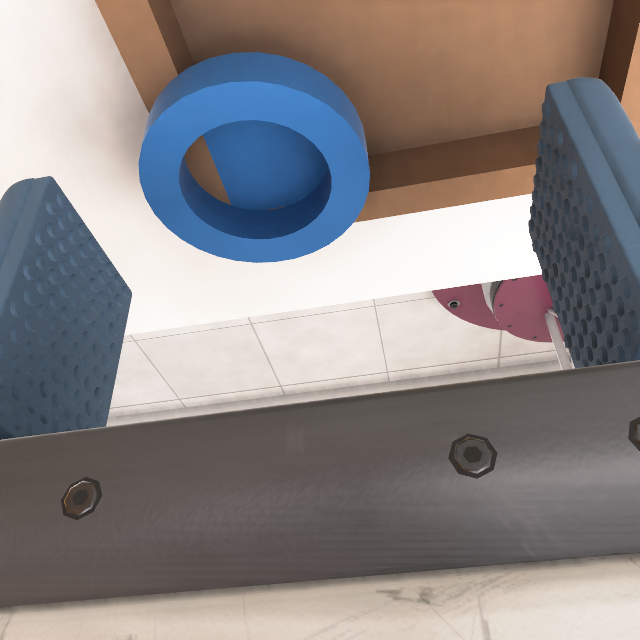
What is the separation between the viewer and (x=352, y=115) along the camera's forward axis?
0.136 metres

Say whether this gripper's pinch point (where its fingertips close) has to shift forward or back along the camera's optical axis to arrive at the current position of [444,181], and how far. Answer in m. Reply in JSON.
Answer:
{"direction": "forward", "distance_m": 0.030}

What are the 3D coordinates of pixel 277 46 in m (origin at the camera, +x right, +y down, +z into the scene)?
(-0.010, -0.065, 0.144)

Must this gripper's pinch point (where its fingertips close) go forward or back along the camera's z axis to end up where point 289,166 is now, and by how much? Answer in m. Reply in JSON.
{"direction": "forward", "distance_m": 0.024}

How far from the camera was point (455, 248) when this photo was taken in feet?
0.675

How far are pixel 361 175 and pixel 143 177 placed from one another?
0.051 m

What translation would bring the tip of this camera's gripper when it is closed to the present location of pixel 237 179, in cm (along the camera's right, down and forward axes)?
(-1.8, -1.2, 2.7)

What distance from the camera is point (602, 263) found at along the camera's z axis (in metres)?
0.091

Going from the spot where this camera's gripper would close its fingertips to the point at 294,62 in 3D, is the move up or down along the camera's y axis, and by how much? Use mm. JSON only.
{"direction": "up", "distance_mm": 31}

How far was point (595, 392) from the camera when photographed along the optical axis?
0.210 ft

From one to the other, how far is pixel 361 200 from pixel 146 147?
51mm

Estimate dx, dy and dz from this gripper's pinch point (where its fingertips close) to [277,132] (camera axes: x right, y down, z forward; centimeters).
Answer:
(-0.7, -2.0, 1.6)

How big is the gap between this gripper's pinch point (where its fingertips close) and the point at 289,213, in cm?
3.3

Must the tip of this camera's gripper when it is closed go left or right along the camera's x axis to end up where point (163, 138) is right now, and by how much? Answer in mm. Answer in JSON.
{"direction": "left", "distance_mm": 31}

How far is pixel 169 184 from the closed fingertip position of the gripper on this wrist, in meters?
0.036

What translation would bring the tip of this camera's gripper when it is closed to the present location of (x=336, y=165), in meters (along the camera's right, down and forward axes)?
(0.007, -0.011, 0.011)

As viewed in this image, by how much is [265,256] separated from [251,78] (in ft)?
0.169

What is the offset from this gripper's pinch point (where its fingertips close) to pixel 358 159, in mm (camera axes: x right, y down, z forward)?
(12, -12, 10)

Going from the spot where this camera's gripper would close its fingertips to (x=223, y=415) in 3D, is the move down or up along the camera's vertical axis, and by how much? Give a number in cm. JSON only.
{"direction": "down", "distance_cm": 3.6}

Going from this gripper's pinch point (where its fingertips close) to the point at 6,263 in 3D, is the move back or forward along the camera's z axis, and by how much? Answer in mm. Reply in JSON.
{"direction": "back", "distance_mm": 23}
